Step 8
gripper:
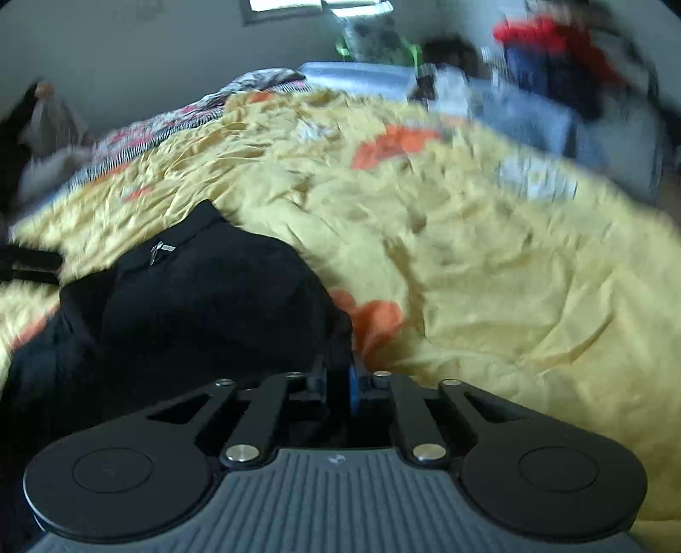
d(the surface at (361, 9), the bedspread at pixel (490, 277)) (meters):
2.446
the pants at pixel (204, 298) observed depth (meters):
0.223
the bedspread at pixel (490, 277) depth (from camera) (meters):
0.236
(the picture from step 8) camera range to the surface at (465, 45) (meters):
1.976
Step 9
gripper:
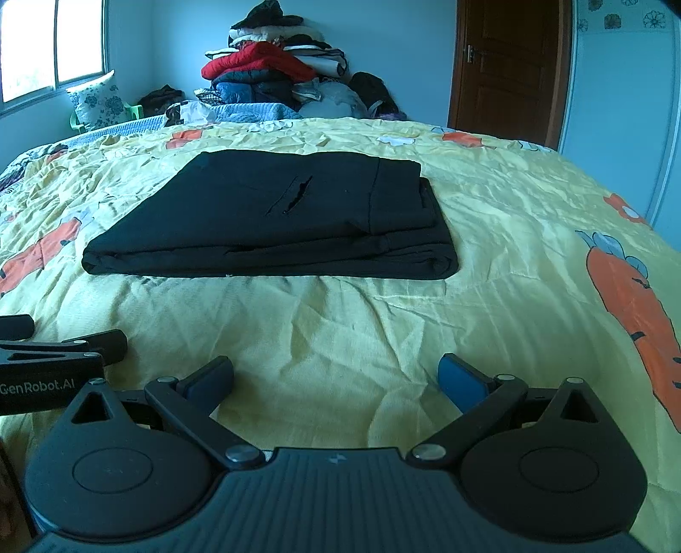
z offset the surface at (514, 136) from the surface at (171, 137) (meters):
1.443
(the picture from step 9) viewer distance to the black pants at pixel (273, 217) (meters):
0.219
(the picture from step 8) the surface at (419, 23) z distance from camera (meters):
1.956
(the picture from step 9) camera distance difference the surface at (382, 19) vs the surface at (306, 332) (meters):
1.642
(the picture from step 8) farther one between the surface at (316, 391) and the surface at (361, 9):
surface at (361, 9)
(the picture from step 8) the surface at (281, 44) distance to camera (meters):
1.762
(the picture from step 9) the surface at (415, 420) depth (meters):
0.126
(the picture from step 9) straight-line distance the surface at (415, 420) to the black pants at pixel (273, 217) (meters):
0.161
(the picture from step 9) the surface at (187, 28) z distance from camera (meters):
1.945
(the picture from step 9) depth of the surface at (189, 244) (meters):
0.198
